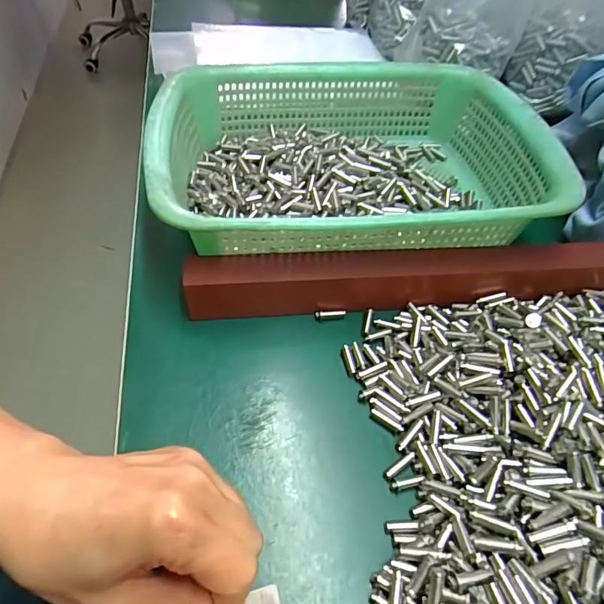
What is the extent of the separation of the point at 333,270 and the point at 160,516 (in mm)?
177

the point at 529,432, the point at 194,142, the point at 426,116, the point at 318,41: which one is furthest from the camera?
the point at 318,41

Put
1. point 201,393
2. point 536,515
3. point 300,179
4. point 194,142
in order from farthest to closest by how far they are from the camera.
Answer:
point 194,142 > point 300,179 > point 201,393 > point 536,515

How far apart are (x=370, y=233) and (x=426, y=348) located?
8.3 cm

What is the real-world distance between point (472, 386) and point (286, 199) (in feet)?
0.604

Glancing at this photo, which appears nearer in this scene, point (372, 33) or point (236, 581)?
point (236, 581)

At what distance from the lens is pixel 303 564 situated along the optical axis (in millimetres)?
210

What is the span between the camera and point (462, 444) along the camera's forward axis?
0.238m

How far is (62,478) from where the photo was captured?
0.175 metres

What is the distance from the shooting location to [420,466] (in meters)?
0.240

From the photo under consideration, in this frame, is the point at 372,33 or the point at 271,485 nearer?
the point at 271,485

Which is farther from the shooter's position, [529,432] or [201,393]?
[201,393]

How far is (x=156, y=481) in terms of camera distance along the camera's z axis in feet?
0.567

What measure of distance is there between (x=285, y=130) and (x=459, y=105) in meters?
0.166

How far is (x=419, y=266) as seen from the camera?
0.966 feet

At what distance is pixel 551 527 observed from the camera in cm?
19.9

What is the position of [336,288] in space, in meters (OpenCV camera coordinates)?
(0.023, -0.009, 0.289)

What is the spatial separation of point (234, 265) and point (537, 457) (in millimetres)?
207

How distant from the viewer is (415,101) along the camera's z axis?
41.5 cm

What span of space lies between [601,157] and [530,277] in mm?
124

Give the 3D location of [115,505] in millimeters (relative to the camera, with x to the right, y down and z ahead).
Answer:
(-71, 77, 163)

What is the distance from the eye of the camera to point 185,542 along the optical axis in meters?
0.158

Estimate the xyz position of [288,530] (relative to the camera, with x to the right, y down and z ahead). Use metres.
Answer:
(-0.007, 0.116, 0.219)
